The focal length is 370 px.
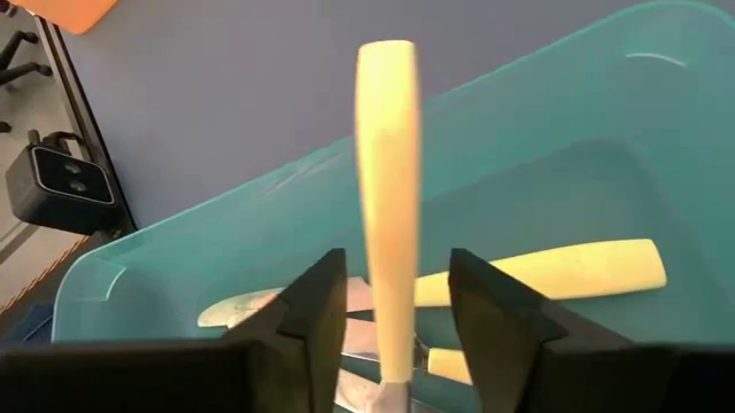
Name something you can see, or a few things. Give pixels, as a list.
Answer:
- pale yellow utensil (387, 172)

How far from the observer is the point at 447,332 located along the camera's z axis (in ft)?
0.52

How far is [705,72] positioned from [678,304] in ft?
0.31

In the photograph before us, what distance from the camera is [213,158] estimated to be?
0.25 metres

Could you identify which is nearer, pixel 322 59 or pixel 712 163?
pixel 712 163

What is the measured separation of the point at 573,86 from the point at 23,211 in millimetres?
301

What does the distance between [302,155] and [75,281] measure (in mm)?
124

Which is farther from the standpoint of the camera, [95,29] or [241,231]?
[95,29]

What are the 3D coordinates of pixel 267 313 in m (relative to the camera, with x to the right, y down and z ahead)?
(-0.018, 0.020, 0.067)

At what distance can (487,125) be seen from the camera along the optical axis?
176 millimetres

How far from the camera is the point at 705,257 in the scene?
133 mm

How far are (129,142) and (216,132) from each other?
0.09m

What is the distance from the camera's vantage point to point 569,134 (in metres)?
0.16

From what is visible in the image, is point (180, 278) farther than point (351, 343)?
Yes

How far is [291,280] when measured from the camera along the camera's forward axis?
194 millimetres

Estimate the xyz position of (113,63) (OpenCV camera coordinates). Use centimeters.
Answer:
(-22.6, -12.7, 32.8)

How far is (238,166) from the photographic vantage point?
0.23 m

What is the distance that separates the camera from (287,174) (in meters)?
0.15
